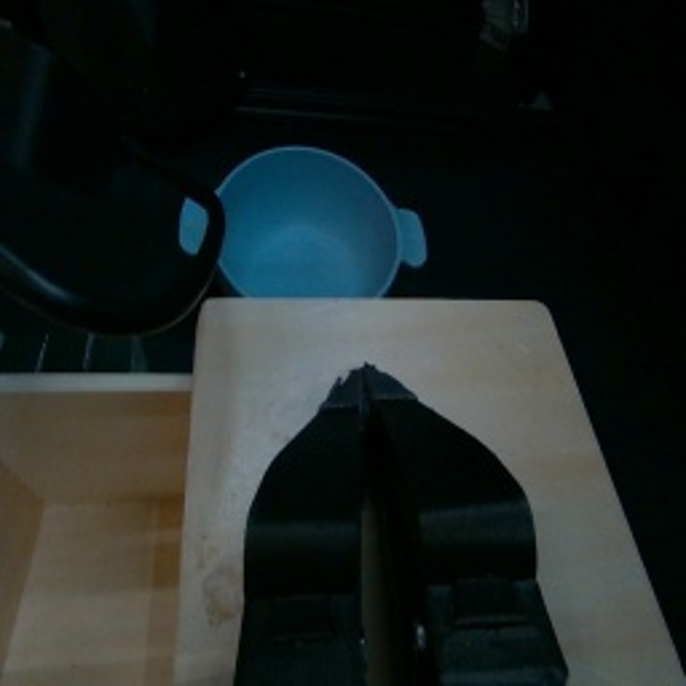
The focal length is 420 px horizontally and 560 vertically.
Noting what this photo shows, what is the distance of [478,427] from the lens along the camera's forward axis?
0.474 ft

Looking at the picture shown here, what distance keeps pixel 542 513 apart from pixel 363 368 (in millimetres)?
67

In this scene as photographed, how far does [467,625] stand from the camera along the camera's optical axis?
69 millimetres

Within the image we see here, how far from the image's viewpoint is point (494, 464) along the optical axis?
0.085m

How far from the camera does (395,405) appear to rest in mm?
112

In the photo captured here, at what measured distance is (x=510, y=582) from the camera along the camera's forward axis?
2.86 inches

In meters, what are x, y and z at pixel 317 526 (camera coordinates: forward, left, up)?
(0.074, 0.004, -0.023)

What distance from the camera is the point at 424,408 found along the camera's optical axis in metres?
0.109

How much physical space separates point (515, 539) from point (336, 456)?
37 mm

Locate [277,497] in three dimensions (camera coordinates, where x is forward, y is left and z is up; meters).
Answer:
(0.079, 0.012, -0.020)

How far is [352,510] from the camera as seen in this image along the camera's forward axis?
0.076 meters

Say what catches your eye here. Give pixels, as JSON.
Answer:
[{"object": "blue bowl", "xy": [301, 229]}]

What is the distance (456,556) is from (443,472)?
0.047ft

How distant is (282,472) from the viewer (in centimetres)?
8.6
